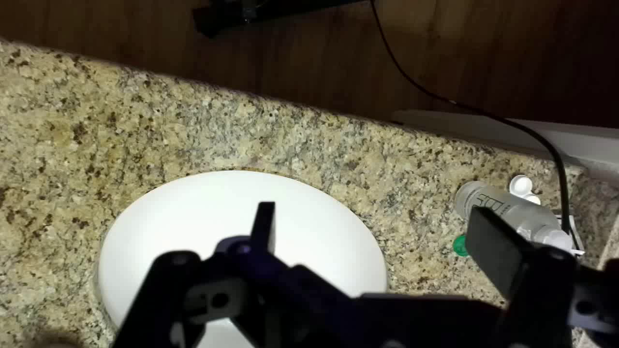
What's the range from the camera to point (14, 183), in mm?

451mm.

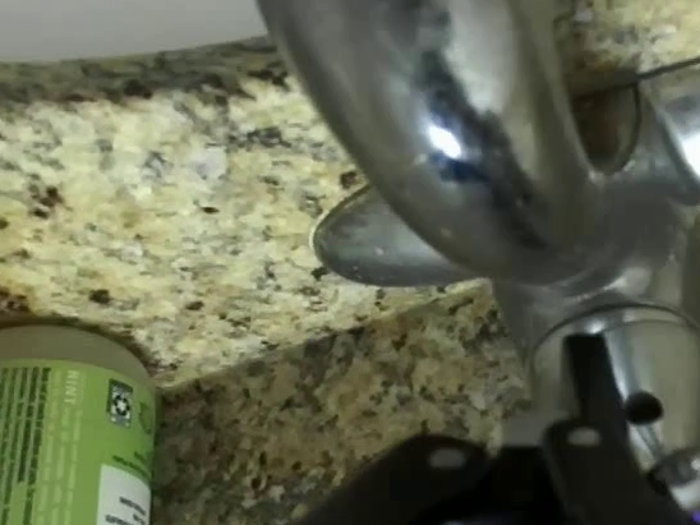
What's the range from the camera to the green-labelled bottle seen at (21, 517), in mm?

285mm.

